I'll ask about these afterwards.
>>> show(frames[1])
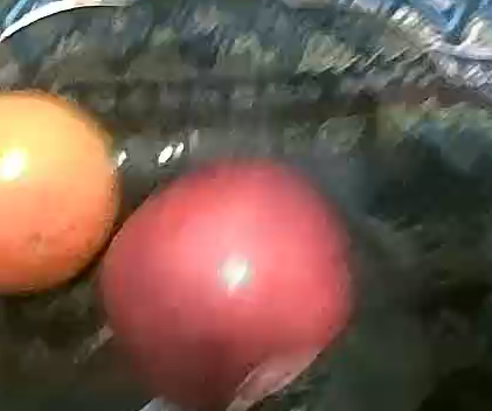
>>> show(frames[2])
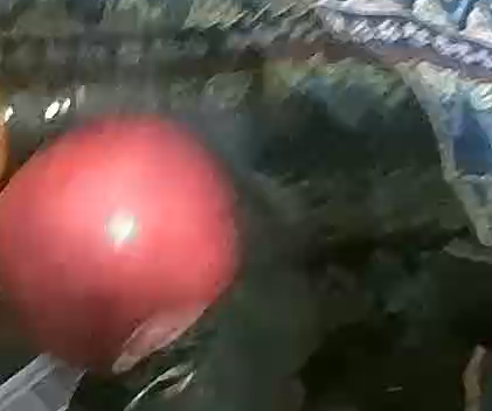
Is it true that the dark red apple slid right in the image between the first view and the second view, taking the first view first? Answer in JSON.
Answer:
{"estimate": "no"}
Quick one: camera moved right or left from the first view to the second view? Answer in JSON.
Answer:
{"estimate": "right"}
